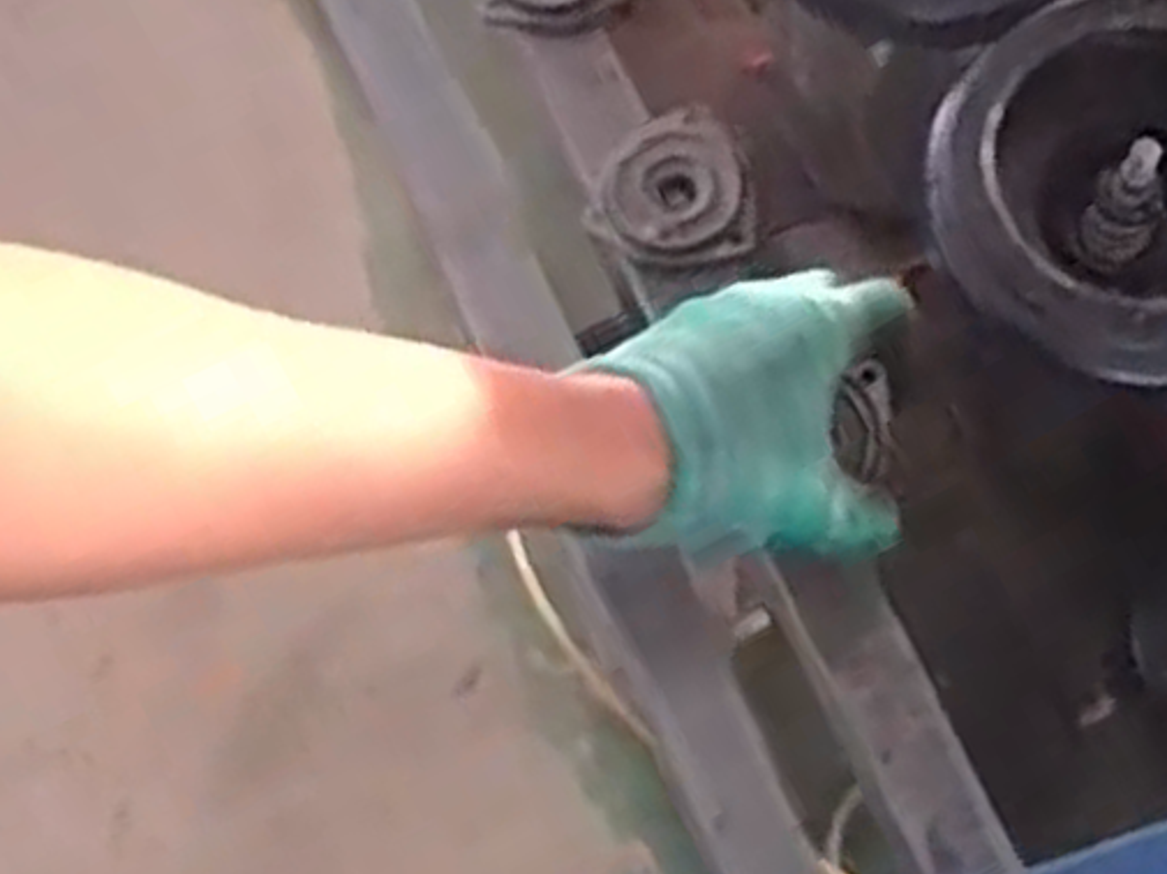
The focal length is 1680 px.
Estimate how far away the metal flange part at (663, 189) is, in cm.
66.8
